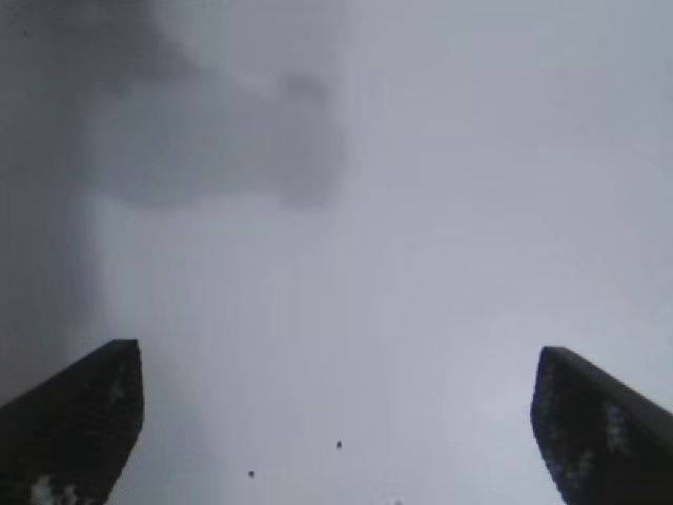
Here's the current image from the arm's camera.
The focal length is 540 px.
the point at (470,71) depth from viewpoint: 9.7 inches.
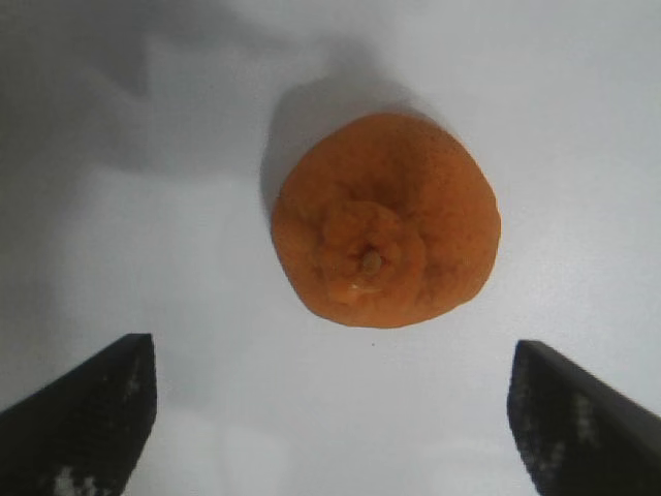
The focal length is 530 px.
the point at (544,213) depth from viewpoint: 5.8 inches.
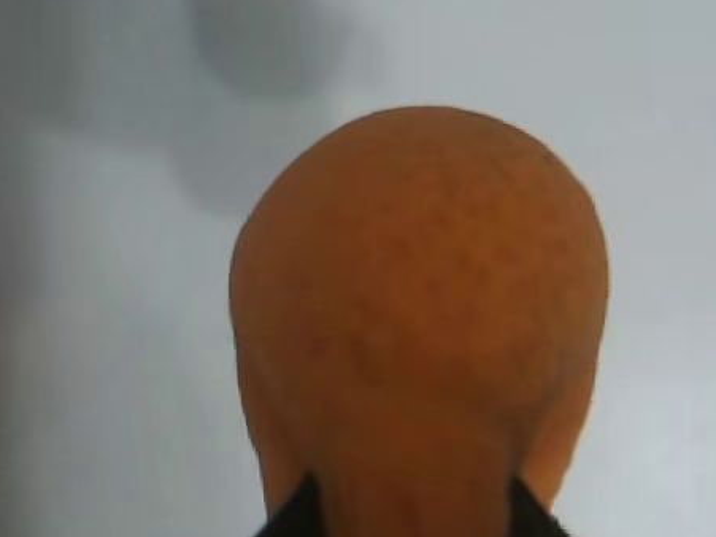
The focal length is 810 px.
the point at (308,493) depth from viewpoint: 3.7 inches.
